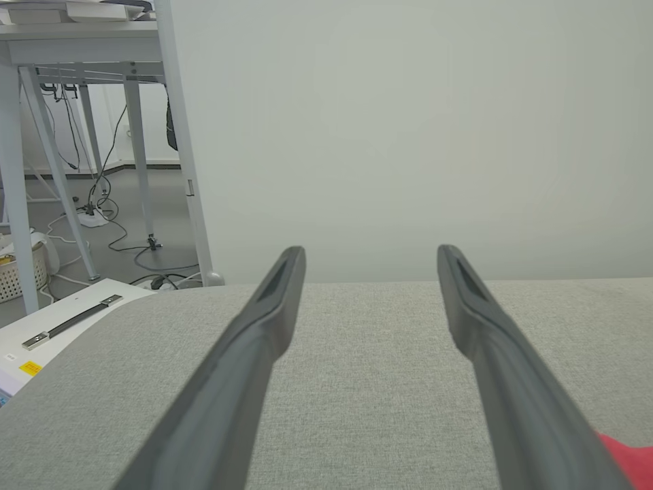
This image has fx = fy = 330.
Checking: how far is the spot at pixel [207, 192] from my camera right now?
The depth is 26.1 in.
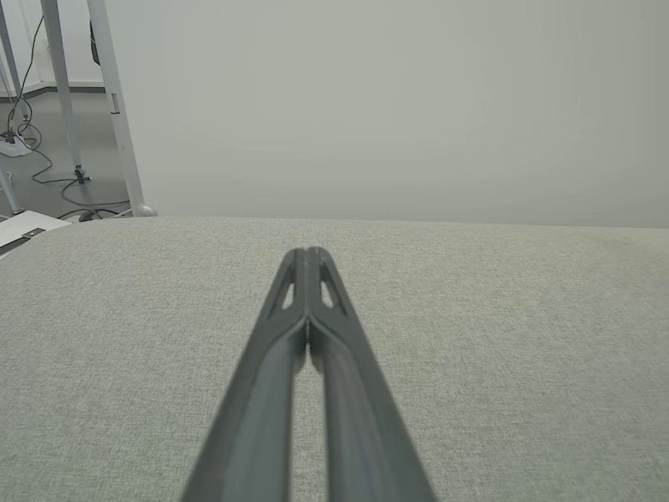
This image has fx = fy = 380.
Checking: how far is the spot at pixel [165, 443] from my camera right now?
The depth is 8.1 in.
